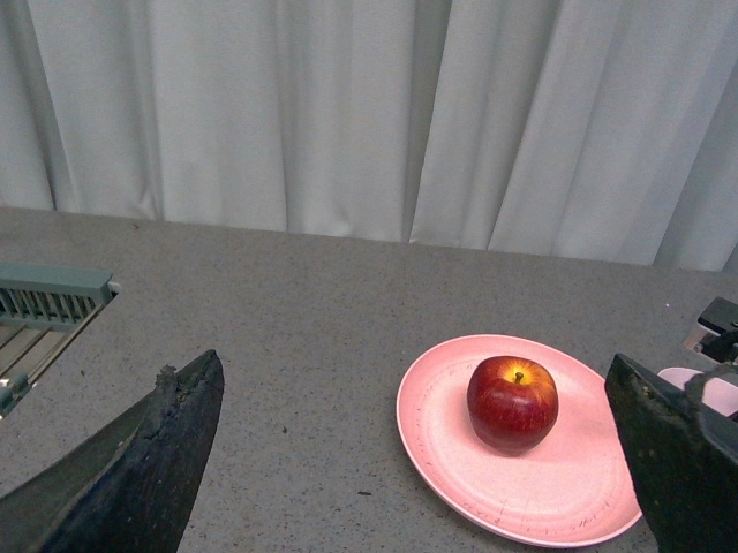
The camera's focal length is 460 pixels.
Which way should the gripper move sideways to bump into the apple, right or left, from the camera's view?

Right.

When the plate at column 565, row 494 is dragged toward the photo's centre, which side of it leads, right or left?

Left.

